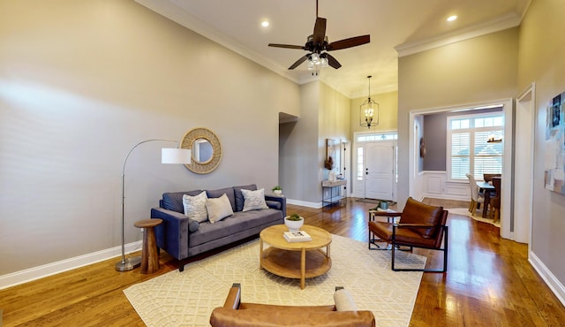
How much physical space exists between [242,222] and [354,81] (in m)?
5.82

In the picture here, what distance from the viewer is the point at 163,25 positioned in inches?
146

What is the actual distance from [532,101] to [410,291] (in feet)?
10.4

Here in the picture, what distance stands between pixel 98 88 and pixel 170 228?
2131 mm

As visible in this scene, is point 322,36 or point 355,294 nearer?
point 355,294

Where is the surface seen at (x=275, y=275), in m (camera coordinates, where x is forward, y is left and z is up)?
(2.76, 0.08, -1.37)

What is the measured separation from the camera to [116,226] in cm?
325

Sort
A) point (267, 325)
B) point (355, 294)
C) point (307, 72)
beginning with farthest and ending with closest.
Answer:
point (307, 72) → point (355, 294) → point (267, 325)

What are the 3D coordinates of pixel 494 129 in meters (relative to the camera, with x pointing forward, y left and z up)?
(7.01, -6.63, 1.06)

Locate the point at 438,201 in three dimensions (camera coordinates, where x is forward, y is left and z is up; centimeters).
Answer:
(732, -508, -125)

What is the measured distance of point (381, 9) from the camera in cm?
377

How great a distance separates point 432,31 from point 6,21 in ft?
20.6

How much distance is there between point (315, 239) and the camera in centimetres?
276

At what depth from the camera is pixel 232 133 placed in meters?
4.83

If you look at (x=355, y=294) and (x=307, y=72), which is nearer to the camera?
(x=355, y=294)

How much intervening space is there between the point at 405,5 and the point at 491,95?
2.28 metres

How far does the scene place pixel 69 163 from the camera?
282 cm

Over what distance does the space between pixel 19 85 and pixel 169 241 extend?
242cm

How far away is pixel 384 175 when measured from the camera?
7.71 metres

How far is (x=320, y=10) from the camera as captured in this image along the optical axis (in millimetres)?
3785

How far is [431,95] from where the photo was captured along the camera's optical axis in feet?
15.3

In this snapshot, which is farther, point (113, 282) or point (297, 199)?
point (297, 199)

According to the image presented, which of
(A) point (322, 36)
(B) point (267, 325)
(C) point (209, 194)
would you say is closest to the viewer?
(B) point (267, 325)
